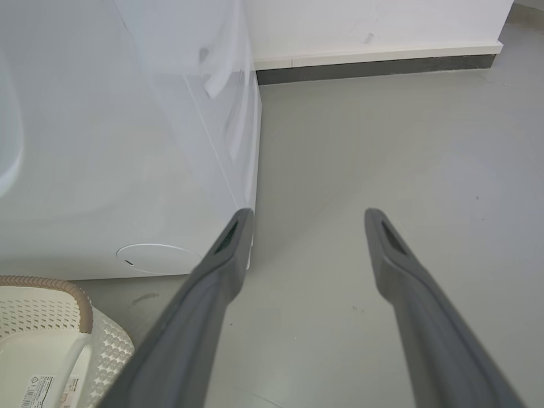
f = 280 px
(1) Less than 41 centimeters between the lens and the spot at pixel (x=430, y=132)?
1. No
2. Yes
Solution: 1
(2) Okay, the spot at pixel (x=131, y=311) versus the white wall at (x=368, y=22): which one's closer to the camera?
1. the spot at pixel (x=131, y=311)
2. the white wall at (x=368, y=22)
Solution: 1
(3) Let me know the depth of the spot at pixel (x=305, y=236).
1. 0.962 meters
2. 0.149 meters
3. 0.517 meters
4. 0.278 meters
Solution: 3
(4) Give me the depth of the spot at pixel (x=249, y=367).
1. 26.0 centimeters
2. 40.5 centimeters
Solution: 2
